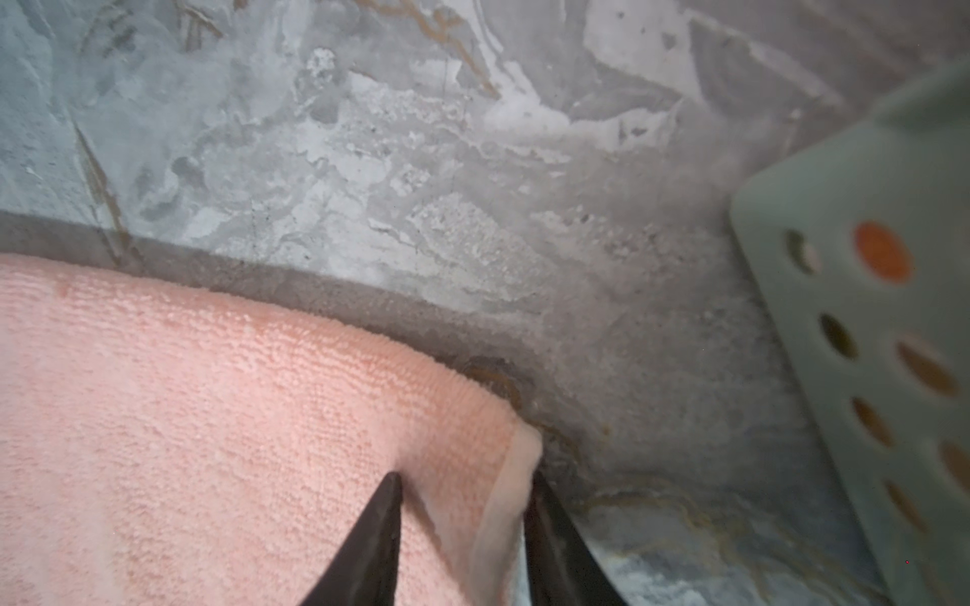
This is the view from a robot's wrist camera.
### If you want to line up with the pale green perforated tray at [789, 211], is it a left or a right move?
From what I can see, right.

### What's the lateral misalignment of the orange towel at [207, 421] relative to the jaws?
Roughly 8.2 cm to the left.

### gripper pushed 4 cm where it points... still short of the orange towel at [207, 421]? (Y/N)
N

